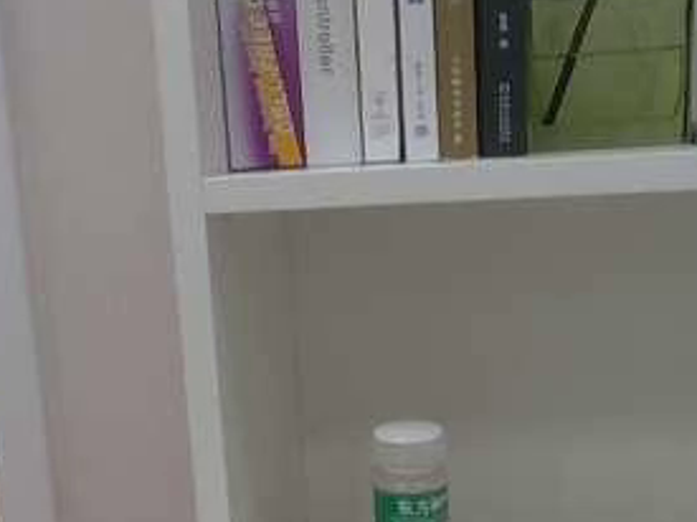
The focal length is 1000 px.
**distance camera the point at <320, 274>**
74.5 centimeters

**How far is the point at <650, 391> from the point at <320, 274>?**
25.4 centimeters

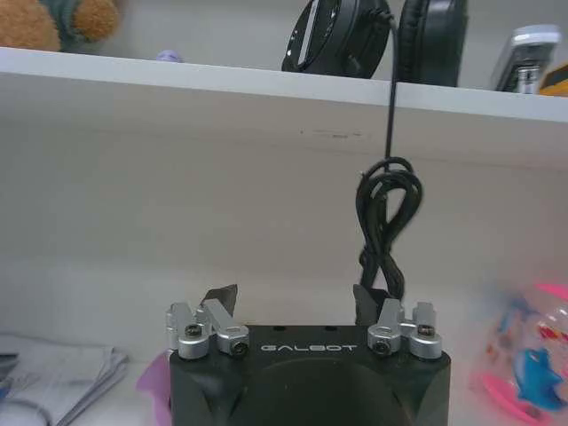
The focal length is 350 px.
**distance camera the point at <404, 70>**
28.3 centimeters

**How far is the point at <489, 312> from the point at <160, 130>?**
51.8 centimeters

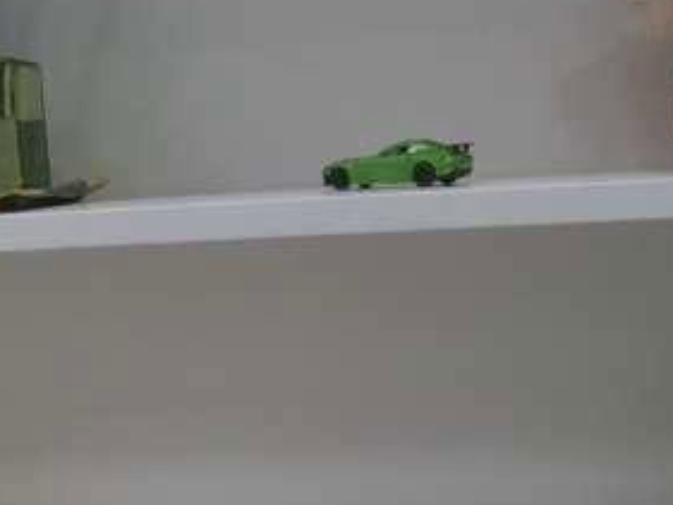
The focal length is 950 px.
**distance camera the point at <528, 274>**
69.5 centimeters

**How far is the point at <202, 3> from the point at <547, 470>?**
42.5 centimeters

